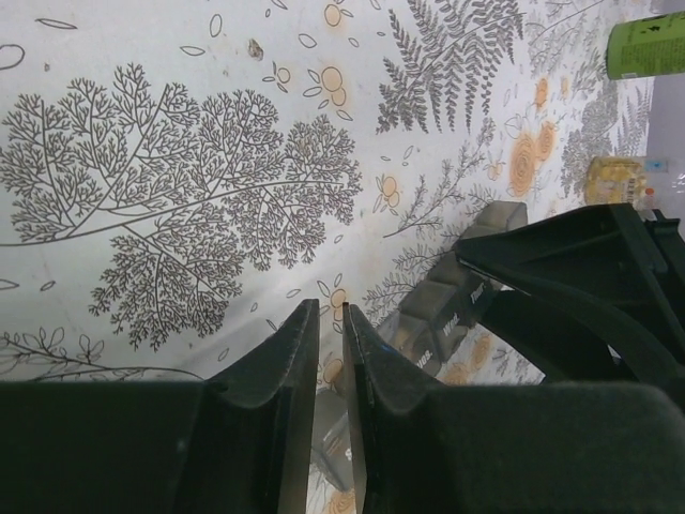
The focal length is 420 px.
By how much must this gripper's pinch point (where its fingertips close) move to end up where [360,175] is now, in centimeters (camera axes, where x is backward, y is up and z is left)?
(-4.3, 5.7, -1.3)

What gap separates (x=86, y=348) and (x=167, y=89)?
0.083 m

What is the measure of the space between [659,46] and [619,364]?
309 mm

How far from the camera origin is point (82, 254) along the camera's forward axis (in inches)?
4.76

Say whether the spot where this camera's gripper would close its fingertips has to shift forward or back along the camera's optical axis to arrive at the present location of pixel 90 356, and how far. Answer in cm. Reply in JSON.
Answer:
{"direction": "back", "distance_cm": 2.2}

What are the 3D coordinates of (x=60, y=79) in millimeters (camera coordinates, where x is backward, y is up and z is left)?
(-110, 48, 72)

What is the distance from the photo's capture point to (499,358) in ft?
1.118

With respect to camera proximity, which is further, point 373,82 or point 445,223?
point 445,223

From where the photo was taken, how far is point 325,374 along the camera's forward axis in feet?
0.660

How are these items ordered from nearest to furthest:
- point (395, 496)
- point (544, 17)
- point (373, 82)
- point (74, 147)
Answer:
point (395, 496) → point (74, 147) → point (373, 82) → point (544, 17)

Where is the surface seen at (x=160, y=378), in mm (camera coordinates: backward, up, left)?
(-144, -41, 60)

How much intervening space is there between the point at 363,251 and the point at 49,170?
131 mm

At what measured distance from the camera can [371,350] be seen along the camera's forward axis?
9.7cm

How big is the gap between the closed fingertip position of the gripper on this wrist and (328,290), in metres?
0.043

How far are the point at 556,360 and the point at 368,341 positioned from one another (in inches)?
6.60

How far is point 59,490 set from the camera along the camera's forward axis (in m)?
0.029

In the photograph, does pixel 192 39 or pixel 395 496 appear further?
pixel 192 39

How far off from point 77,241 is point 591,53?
16.58 inches

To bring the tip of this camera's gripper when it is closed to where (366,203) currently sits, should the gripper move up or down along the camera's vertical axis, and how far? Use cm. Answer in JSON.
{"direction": "up", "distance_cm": 4.5}

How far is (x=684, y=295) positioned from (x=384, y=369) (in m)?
0.167

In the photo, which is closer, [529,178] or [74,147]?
[74,147]

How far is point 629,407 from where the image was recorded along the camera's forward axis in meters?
0.032

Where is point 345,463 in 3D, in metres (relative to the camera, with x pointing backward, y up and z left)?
(-0.187, -0.090, -0.005)

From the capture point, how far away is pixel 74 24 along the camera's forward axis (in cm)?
11.0

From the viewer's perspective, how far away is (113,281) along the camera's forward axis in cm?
12.8

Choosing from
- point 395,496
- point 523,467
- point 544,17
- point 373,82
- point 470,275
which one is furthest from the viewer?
point 544,17

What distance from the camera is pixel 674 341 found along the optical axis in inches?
6.03
